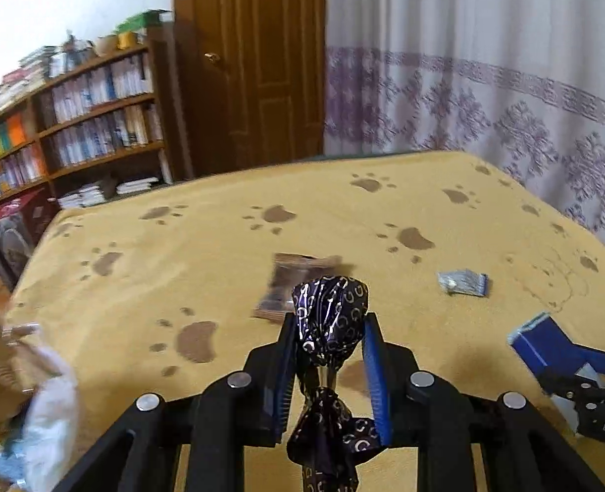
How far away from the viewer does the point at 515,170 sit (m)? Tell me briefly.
The point at 515,170 lies at roughly 0.600 m from the camera.
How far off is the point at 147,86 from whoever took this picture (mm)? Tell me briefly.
Looking through the camera, the point at 147,86 is about 1226 mm away.
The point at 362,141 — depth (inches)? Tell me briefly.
Measured from the camera, the point at 362,141 is 53.2 in away.
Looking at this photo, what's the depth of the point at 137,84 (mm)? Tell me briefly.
Looking through the camera, the point at 137,84 is about 1209 mm away.
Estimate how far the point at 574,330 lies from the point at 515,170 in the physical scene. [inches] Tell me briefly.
From the point at 515,170 to the point at 574,330 it is 21.6 in.
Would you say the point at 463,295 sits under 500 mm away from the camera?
Yep
